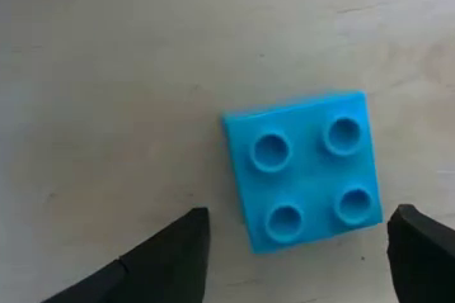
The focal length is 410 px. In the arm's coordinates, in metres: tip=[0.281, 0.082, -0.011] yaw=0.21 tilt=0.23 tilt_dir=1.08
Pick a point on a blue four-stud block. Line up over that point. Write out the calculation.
Blue four-stud block: pixel (303, 170)
Going straight down, the gripper lands at: (297, 222)
Gap right in the picture ~ -0.002 m
Gap up in the picture ~ 0.018 m
Picture right, in the arm's axes = (cos(yaw), sin(yaw)) = (cos(0.21), sin(0.21)) = (0.978, 0.208)
Picture up, in the arm's axes = (-sin(yaw), cos(yaw)) = (-0.208, 0.978)
Move = gap right * picture right + gap up * picture up = -0.002 * (0.978, 0.208) + 0.018 * (-0.208, 0.978) = (-0.006, 0.017) m
New position = tip + move = (0.281, 0.082) + (-0.006, 0.017) = (0.275, 0.099) m
Length of the move = sqrt((-0.006)**2 + 0.017**2) = 0.018 m
Lined up already (within 0.02 m)? 0.018 < 0.02, so yes
